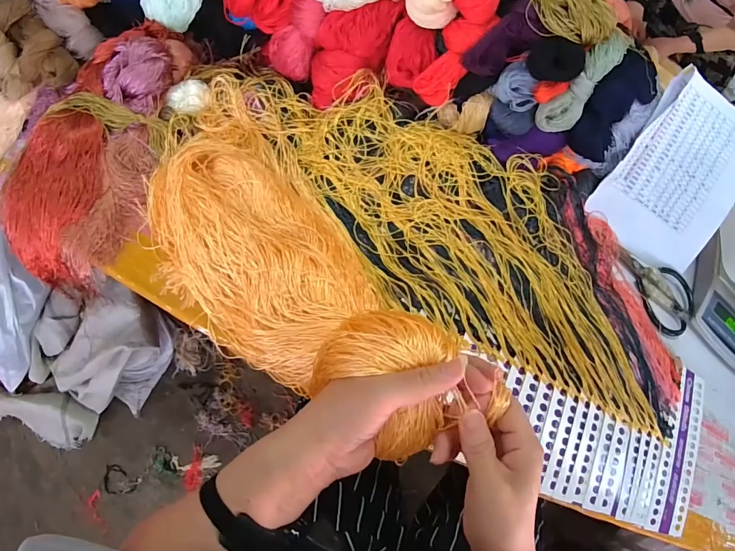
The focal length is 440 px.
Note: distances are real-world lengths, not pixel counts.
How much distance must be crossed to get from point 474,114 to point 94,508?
1.144m

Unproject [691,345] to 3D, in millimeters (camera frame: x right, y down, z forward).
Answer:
(506, 98, 543)

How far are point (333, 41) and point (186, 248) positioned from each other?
302 mm

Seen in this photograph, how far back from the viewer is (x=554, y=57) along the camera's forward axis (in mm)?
416

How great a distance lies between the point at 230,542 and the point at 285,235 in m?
0.317

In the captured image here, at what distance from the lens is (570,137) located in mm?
504

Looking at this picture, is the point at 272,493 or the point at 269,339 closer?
the point at 272,493

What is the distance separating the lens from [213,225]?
0.455 metres

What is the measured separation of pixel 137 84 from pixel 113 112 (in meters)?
0.049

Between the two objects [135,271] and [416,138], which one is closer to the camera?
[135,271]

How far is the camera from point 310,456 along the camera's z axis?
26.2 centimetres

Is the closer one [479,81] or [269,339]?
[269,339]

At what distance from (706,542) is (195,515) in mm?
671

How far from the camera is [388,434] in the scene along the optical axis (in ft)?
0.953

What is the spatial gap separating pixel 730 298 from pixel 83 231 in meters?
0.956

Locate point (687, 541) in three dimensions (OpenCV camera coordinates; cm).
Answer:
(46.4, 37.3, 41.6)

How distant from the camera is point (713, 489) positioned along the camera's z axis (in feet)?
1.482

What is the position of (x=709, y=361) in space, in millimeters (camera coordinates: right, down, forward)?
(546, 124, 536)

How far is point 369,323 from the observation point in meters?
0.297

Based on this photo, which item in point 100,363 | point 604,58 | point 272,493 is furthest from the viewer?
point 100,363

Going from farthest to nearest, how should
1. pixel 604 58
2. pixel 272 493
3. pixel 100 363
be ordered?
1. pixel 100 363
2. pixel 604 58
3. pixel 272 493

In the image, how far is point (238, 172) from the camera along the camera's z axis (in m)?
0.484

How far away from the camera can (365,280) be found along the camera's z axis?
490 mm
